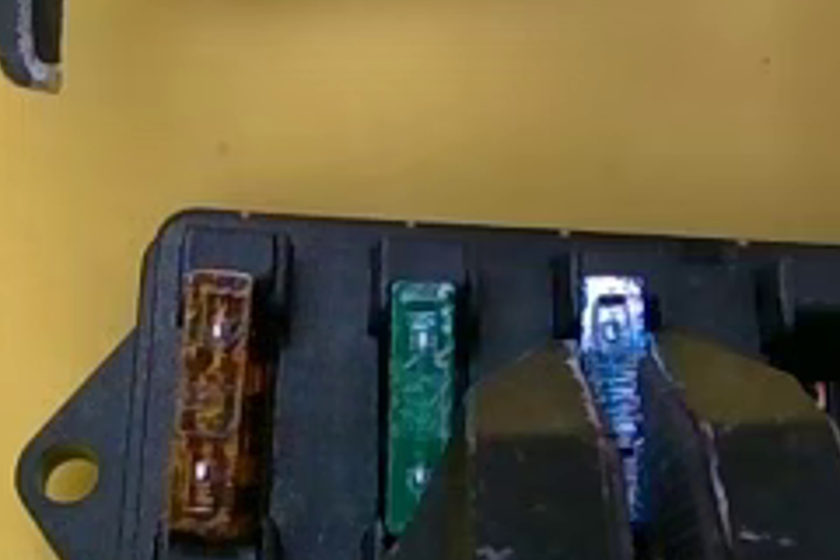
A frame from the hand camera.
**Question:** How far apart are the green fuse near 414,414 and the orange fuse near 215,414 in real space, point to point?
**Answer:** 0.016m

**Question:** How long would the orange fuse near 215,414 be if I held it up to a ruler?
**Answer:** 0.022m

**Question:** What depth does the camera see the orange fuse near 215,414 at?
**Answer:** 0.109m

